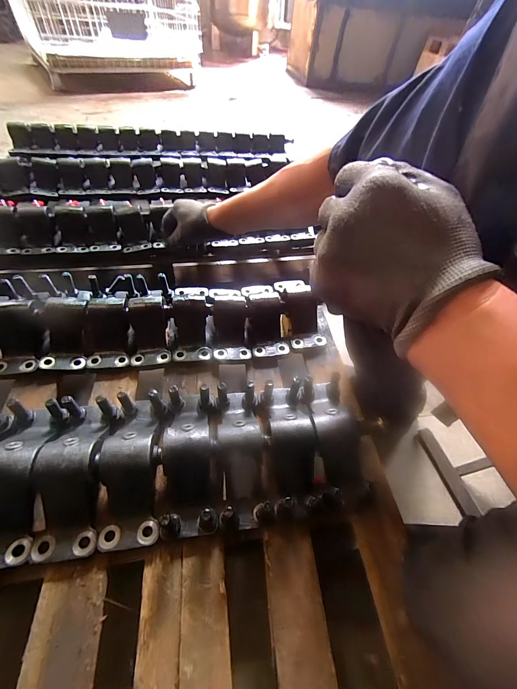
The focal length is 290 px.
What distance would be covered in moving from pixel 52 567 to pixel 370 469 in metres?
0.501

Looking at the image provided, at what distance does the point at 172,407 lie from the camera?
1.739 feet

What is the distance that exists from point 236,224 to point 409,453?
0.614 meters

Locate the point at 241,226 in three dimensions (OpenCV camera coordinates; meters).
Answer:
(-0.030, -0.202, 0.493)

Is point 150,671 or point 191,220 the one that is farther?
point 191,220

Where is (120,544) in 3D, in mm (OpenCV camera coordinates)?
(-192, 279, 403)

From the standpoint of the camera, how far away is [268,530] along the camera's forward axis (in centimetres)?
44.6

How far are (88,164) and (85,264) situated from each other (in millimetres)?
482

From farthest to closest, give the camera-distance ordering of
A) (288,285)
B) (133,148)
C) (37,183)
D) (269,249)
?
(133,148) > (37,183) > (269,249) > (288,285)

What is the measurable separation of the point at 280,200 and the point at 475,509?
2.271 feet

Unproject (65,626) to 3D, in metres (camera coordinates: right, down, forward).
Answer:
(-0.241, 0.352, 0.361)

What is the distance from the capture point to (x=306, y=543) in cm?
44.3

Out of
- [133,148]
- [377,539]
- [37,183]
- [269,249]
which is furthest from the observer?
[133,148]

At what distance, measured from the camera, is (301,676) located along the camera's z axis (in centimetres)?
35.4

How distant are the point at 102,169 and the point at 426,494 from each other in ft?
4.585

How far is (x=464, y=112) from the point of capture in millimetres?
201

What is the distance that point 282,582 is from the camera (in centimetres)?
40.9

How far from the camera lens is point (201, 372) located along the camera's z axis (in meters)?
0.604

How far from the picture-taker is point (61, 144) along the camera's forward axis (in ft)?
4.035

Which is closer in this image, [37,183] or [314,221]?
[314,221]

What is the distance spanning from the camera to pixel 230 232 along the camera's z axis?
51.0 centimetres

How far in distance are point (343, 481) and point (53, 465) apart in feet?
1.455

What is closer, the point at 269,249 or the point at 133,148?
the point at 269,249
